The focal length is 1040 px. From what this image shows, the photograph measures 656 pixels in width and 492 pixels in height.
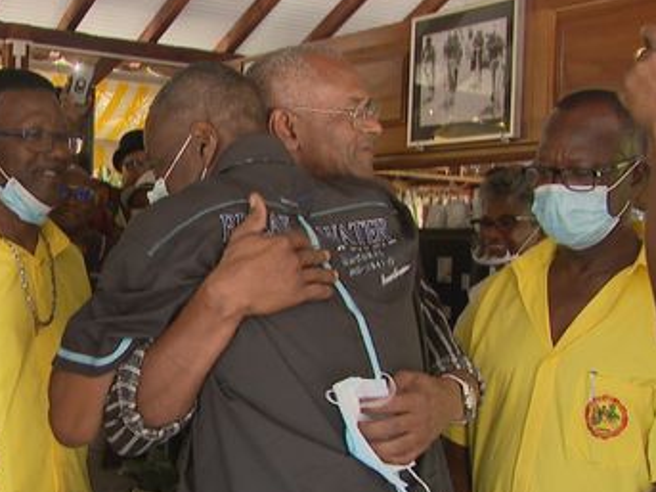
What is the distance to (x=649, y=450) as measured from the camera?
182 cm

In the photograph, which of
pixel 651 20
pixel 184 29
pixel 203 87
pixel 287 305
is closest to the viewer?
pixel 287 305

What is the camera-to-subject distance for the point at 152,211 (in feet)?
4.78

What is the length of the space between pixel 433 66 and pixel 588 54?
819mm

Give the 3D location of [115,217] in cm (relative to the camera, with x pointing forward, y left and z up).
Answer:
(435, 89, 12)

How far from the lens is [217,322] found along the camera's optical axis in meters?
1.40

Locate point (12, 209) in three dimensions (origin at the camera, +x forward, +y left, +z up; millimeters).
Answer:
(2166, 657, 76)

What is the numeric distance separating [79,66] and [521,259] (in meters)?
6.50

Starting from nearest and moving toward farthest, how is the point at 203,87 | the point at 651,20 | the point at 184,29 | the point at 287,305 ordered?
1. the point at 287,305
2. the point at 203,87
3. the point at 651,20
4. the point at 184,29

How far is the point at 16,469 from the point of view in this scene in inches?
79.1

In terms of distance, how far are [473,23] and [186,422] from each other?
304 cm

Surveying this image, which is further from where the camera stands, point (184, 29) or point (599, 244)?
point (184, 29)

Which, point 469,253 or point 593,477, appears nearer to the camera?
point 593,477

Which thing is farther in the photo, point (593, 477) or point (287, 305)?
point (593, 477)

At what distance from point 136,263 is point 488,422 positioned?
34.2 inches

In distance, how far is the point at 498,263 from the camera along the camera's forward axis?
3.94 meters

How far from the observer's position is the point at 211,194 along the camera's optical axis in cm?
149

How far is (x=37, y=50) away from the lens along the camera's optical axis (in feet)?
26.6

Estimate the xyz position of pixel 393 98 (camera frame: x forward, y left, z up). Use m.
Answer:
(4.68, -0.29, 0.66)

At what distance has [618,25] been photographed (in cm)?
369

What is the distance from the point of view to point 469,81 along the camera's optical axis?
4.20 metres

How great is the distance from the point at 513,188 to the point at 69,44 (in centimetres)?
516

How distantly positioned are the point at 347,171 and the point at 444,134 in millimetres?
2616
